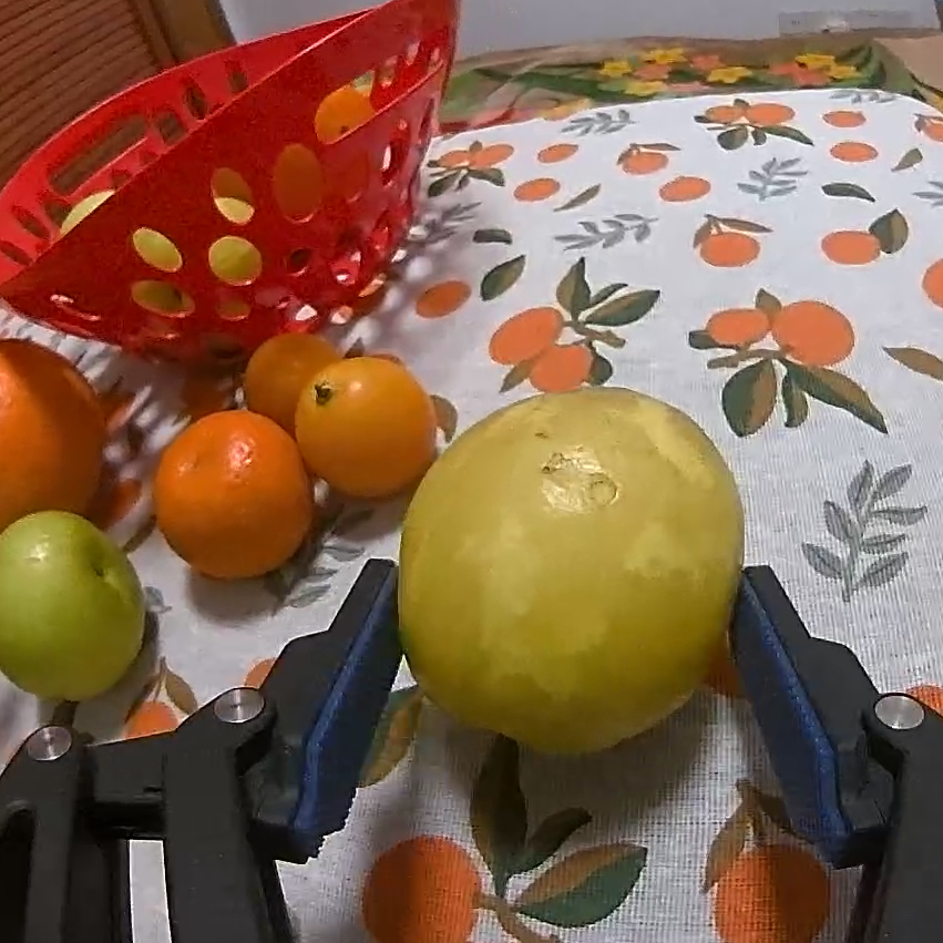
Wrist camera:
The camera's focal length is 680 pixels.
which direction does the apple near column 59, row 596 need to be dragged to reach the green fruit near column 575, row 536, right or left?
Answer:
Right
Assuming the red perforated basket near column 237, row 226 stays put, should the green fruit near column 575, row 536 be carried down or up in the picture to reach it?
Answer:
Up
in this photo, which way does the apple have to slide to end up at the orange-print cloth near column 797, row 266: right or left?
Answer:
Right
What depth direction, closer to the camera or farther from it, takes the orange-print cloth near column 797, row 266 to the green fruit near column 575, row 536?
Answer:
Closer
